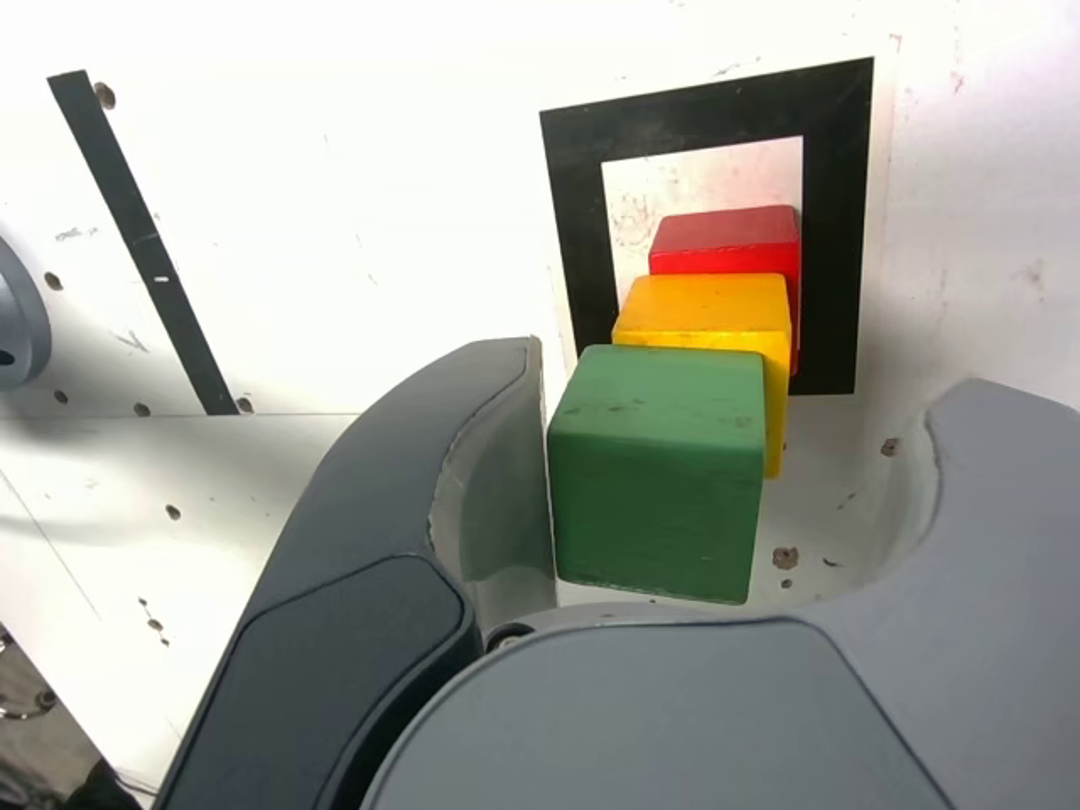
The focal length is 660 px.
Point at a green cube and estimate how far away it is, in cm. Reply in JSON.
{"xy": [647, 451], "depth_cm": 11.8}
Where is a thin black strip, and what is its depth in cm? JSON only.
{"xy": [73, 91], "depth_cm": 25.1}
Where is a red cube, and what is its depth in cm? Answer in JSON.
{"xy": [748, 240], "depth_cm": 18.0}
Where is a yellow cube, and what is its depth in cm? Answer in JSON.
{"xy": [733, 311], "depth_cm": 15.8}
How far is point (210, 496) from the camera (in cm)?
35.0
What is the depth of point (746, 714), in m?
0.052
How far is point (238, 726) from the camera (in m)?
0.060
